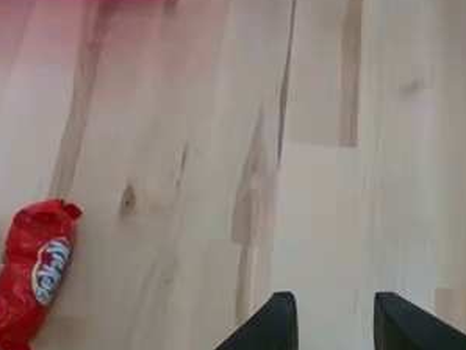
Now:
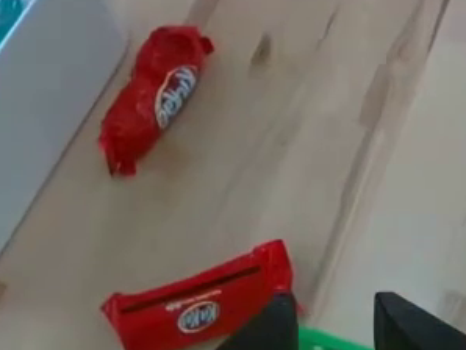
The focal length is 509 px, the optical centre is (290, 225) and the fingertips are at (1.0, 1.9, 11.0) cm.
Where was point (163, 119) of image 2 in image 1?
[43, 296]
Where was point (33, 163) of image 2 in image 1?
out of view
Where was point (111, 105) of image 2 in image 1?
out of view
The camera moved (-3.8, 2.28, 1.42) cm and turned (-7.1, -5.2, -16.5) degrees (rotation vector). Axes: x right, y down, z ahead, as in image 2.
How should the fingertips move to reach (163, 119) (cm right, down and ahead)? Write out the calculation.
In image 1: (43, 296)
Lens distortion: small
Corrected for the turn = (43, 296) rotated by (7.1, 5.2, 16.5) degrees = (97, 168)
Disparity in x = 97 - 163 = -66 px
Pixels from centre = 97 - 290 = -193 px
Depth = (focal length · move right - pixels from centre · move ahead) / disparity = (509 · (-3.8) - (-193) · 1.42) / (-66) = (-1934.2 - (-274.06)) / (-66) = -1660.14 / (-66) = 25.2 cm
Right of the camera = (x - centre x) · depth / focal length = (163 - 290) · 25.2 / 509 = -6.3 cm
Down from the camera = (y - centre y) · depth / focal length = (119 - 225) · 25.2 / 509 = -5.2 cm
Offset = (right, down, depth) - fingertips = (-6.3, -5.2, 25.2) - (1.0, 1.9, 11.0) = (-7.3, -7.1, 14.2) cm
Between the fingers? no
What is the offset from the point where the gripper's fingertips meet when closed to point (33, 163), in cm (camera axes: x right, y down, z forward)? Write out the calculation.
In image 1: out of view, so can't triangulate
Depth by eye ≈ 24.0 cm
Right of the camera = (x - centre x) · depth / focal length = (33 - 290) · 24.0 / 509 = -12.1 cm
Down from the camera = (y - centre y) · depth / focal length = (163 - 225) · 24.0 / 509 = -2.9 cm
Offset = (right, down, depth) - fingertips = (-12.1, -2.9, 24.0) - (1.0, 1.9, 11.0) = (-13.1, -4.8, 13.0) cm
Between the fingers? no
